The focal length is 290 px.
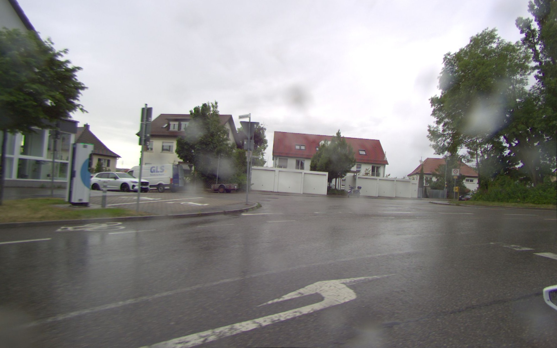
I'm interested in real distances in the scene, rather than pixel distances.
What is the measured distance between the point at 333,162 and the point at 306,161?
53.1 feet

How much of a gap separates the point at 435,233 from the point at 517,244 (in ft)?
5.13

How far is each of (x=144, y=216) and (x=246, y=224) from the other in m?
2.85

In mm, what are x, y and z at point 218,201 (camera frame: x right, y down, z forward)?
(-2545, 1007, 11698)

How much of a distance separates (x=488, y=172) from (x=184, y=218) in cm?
3251

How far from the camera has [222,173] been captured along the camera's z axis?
93.3ft

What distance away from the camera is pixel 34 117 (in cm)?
793

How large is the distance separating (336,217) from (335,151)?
25.3 meters

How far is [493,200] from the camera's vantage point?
2043cm

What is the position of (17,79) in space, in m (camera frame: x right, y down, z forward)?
(-6.50, -2.30, 7.05)

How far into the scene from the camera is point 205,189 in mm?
25674

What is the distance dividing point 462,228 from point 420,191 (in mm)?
46459

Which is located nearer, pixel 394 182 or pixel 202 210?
pixel 202 210

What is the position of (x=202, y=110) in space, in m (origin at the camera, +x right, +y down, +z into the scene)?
(-7.12, -5.74, 26.10)

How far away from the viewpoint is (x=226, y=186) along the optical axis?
25.1 meters

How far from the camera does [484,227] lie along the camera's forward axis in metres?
8.24

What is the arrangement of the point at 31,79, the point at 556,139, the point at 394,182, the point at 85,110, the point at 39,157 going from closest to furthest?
the point at 31,79 → the point at 85,110 → the point at 39,157 → the point at 556,139 → the point at 394,182

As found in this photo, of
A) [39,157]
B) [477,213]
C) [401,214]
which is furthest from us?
[39,157]

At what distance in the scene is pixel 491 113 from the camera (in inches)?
790

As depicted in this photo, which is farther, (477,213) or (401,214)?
(477,213)

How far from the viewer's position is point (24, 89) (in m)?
8.34

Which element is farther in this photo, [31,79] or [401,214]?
[401,214]

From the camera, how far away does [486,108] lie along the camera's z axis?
1865 cm
